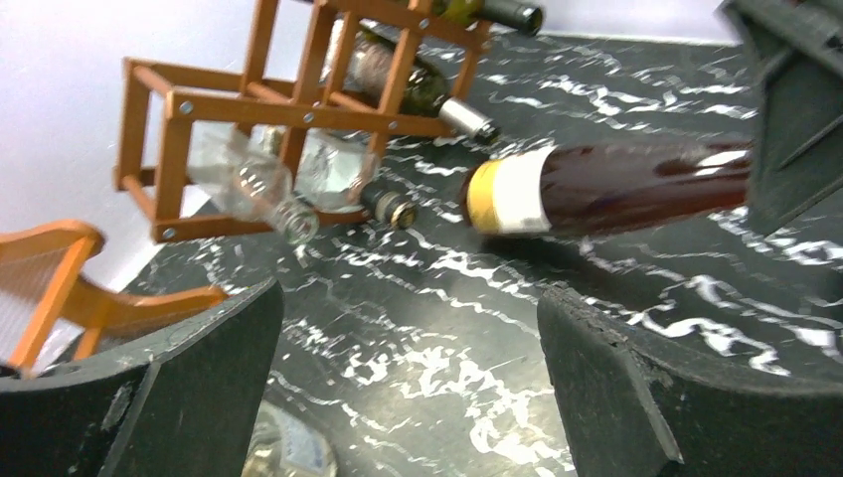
**Question:** What's the actual width across the black cap at 391,208?
**Answer:** Approximately 0.030 m.

**Question:** Estimate the camera's range to the dark wine bottle at 618,188.
**Answer:** 0.279 m, roughly.

**Question:** dist the wine rack at 299,104 to the dark wine bottle at 618,188?
**Answer:** That's roughly 0.273 m.

**Question:** Longest side of the black cap at 391,208 — how long?
**Answer:** It's 0.060 m long.

**Question:** camera to the wine rack distance pls
**Answer:** The depth is 0.385 m.

